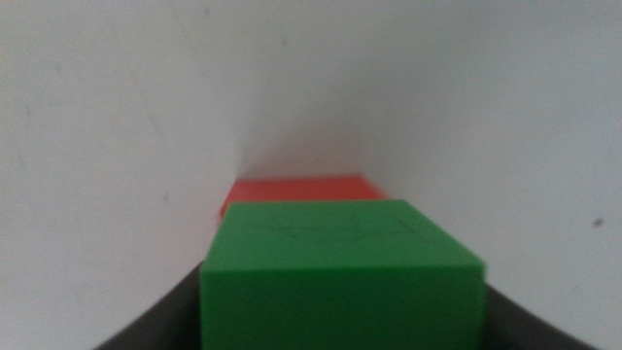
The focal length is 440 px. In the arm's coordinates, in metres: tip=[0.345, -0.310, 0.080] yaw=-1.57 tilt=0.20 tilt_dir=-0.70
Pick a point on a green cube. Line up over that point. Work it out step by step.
Green cube: pixel (339, 267)
Where the gripper would land: (302, 224)
Gap right in the picture ≈ -0.001 m
Gap up in the picture ≈ 0.020 m (measured in the arm's xy plane; from this camera angle, the point appears below the landing spot)
Picture right, in the arm's axes = (cos(yaw), sin(yaw)) = (cos(-1.57), sin(-1.57)) = (0.001, -1.000)
Picture up, in the arm's axes = (-sin(yaw), cos(yaw)) = (1.000, 0.001)
Move = gap right · picture right + gap up · picture up = -0.001 · (0.001, -1.000) + 0.020 · (1.000, 0.001) = (0.020, 0.001) m
Goal = tip + move = (0.345, -0.310) + (0.020, 0.001) = (0.365, -0.309) m
Length of the move = √(0.020² + 0.001²) = 0.02002 m
Lined up before moving (within 0.02 m)? 0.02002 ≥ 0.02, so no
